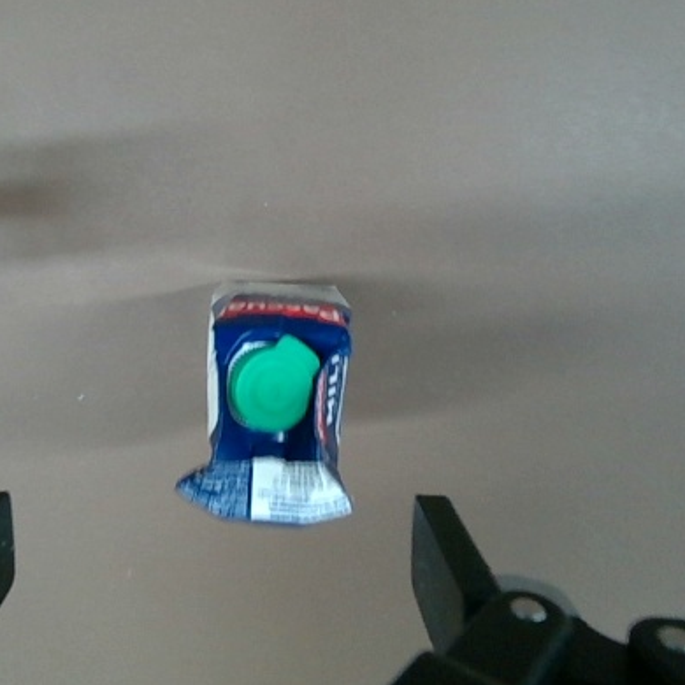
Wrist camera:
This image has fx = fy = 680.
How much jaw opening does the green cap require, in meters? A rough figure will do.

0.03 meters

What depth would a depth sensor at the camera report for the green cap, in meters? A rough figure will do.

0.25 meters

